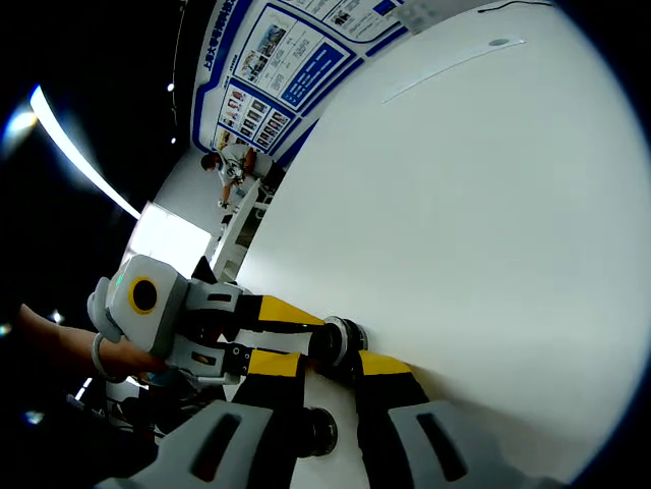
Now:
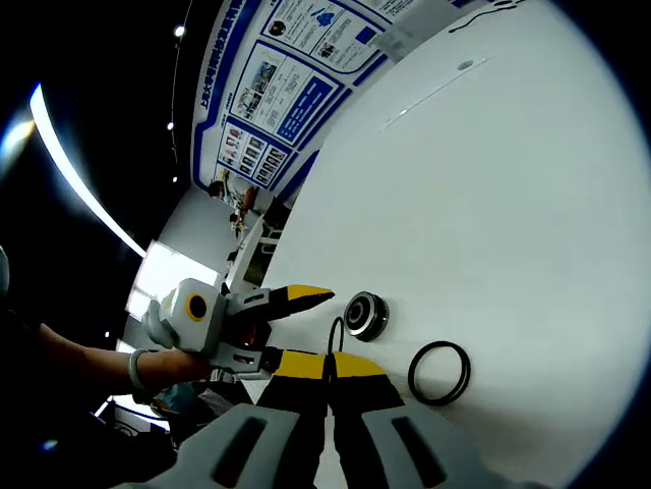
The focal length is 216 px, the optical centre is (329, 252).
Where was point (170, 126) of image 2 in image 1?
[170, 87]
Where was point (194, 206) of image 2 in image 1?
[193, 166]
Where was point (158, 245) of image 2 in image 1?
[153, 206]
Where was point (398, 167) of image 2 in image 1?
[405, 143]
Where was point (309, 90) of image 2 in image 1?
[318, 56]
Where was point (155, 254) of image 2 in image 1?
[150, 215]
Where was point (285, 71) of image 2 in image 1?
[294, 36]
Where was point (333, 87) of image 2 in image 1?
[344, 55]
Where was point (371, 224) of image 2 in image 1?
[362, 213]
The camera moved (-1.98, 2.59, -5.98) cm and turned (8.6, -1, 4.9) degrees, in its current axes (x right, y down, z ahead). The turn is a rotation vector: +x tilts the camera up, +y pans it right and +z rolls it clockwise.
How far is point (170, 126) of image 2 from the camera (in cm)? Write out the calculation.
Match in image 1: (170, 87)
Lens distortion: too large to triangulate
Depth ≈ 194.3 cm
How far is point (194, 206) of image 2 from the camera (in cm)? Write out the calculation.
Match in image 1: (193, 166)
Lens distortion: too large to triangulate
Depth ≈ 363.1 cm
